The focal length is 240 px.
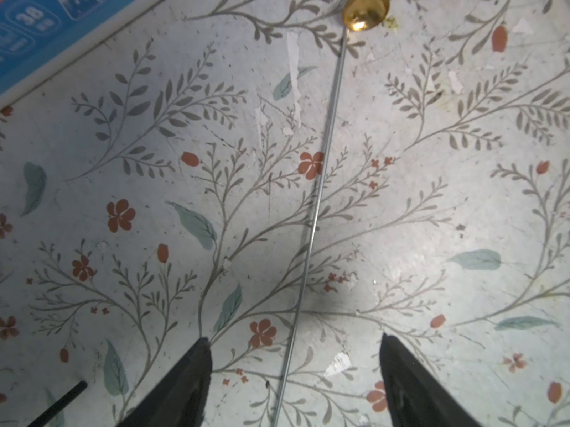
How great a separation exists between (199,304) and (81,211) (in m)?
0.08

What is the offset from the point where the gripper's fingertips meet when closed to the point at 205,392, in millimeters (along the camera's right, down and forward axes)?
(-33, 11, -4)

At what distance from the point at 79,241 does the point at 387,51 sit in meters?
0.18

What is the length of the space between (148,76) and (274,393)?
0.17 m

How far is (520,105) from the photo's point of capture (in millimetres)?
109

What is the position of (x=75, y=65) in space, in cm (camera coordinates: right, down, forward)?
(-10.6, -7.0, 12.7)

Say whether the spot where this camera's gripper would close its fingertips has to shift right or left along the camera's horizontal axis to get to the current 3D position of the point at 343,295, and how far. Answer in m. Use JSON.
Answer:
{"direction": "right", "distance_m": 0.027}

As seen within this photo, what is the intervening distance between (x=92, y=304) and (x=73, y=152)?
78mm

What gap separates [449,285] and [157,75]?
0.18 m

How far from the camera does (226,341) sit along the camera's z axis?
0.436 ft

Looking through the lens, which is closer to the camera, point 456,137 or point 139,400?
point 456,137

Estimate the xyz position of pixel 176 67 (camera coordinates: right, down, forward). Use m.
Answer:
(-0.054, -0.068, 0.122)

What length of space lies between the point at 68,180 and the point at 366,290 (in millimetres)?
167

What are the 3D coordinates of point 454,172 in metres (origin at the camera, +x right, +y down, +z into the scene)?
(0.083, -0.019, 0.114)

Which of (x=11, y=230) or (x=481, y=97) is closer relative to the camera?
(x=481, y=97)

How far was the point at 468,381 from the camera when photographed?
122 mm

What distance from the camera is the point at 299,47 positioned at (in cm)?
11.6

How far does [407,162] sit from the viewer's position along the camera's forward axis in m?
0.12

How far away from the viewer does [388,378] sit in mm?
86

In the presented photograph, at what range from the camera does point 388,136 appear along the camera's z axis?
0.12 m

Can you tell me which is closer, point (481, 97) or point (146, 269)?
point (481, 97)

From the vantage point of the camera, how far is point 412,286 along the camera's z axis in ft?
0.40

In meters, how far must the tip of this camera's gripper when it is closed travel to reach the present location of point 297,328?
0.04

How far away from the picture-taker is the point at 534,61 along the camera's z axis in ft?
0.35

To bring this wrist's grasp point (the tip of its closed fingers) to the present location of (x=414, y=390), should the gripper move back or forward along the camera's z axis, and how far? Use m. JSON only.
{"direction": "back", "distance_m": 0.027}
